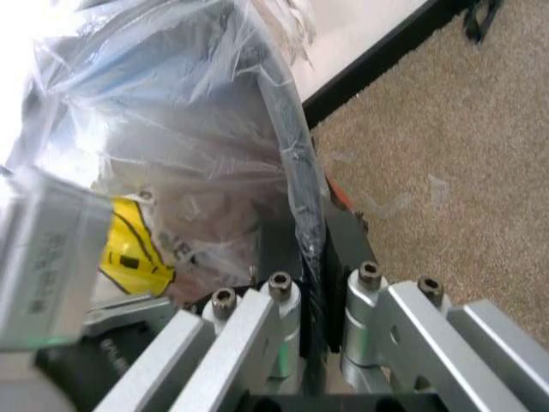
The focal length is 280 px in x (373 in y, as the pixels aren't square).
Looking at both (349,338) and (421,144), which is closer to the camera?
(349,338)

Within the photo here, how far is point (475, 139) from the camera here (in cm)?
37.4

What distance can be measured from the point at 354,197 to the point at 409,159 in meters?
0.090

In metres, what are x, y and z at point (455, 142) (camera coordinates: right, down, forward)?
(0.258, -0.069, 0.386)

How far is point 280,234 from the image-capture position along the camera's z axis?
0.108 m

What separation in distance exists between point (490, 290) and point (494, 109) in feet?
0.613

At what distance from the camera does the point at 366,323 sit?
8.7 centimetres

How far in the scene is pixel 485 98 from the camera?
15.06 inches

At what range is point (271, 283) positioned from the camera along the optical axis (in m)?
0.087

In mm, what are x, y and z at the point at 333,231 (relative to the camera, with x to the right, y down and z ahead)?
(23, 6, 103)

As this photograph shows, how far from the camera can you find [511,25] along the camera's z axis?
39.4cm

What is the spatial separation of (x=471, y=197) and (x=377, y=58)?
221 millimetres

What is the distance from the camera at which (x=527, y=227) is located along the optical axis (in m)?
0.316

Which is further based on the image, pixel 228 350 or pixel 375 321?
pixel 375 321

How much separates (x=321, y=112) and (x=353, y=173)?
0.367 ft

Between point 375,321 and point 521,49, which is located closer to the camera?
point 375,321

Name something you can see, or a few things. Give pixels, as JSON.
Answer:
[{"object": "trash bin", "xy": [292, 147]}]

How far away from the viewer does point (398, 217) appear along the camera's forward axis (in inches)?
15.61
